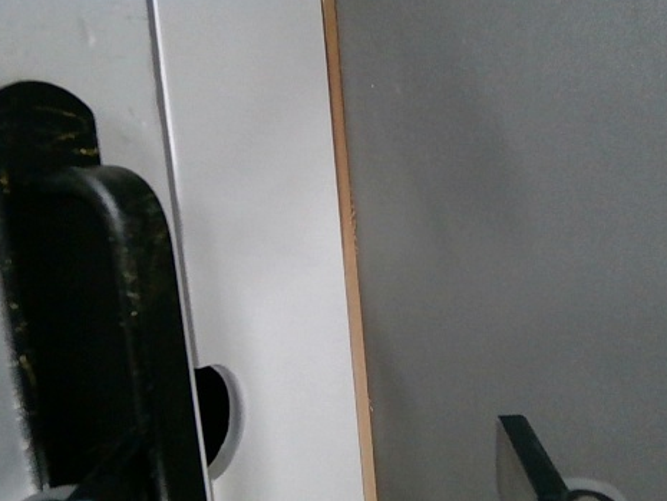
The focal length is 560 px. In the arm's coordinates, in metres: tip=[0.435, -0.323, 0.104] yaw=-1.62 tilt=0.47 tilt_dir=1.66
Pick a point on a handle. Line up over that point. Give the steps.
Handle: at (72, 323)
Going straight down, the gripper lands at: (457, 340)
Gap right in the picture ≈ -0.044 m
Gap up in the picture ≈ 0.047 m
Picture right, in the arm's axes = (cos(yaw), sin(yaw)) = (cos(-1.62), sin(-1.62)) = (-0.049, -0.999)
Picture up, in the arm's axes = (-sin(yaw), cos(yaw)) = (0.999, -0.049)
Move = gap right × picture right + gap up × picture up = -0.044 × (-0.049, -0.999) + 0.047 × (0.999, -0.049) = (0.049, 0.042) m
Goal = tip + move = (0.435, -0.323) + (0.049, 0.042) = (0.484, -0.281) m
Length of the move = √(0.049² + 0.042²) = 0.065 m
Lined up before the move (within 0.02 m)? 0.065 ≥ 0.02, so no
